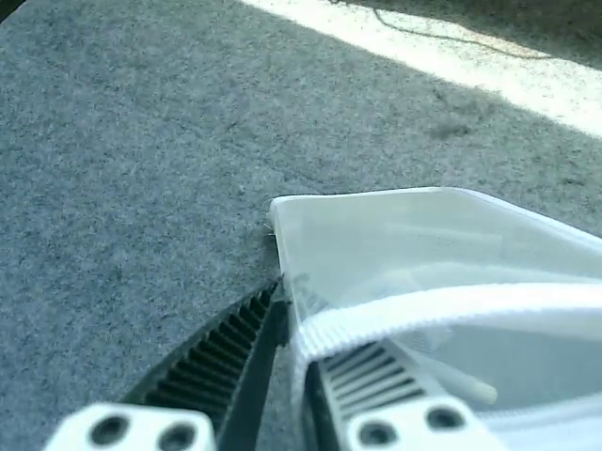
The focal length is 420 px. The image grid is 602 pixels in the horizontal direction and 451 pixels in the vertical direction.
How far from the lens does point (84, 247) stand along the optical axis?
31.7 cm

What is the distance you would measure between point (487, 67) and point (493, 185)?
0.113 metres

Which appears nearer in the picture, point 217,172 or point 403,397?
point 403,397

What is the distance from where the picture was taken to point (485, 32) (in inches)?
14.64

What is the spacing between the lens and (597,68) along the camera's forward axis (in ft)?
1.141

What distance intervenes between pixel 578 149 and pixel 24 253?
1.381 feet

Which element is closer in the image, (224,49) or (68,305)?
(68,305)

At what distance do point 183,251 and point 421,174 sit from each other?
186mm

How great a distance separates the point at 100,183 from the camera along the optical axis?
340mm

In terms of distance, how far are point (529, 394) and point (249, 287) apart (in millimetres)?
180

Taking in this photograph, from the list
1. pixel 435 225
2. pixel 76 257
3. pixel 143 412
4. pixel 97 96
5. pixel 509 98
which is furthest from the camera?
pixel 97 96

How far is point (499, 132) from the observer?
0.330 meters

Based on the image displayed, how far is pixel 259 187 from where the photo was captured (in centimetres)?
32.8

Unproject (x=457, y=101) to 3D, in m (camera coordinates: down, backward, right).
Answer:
(-0.099, -0.345, 0.126)

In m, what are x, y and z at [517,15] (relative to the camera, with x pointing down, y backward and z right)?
(-0.185, -0.377, 0.192)

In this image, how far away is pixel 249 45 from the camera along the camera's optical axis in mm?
388

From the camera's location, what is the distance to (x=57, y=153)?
1.166ft

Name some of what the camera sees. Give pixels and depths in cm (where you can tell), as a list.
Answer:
- pouch (404, 236): 28.2 cm
- thin white stick (442, 375)
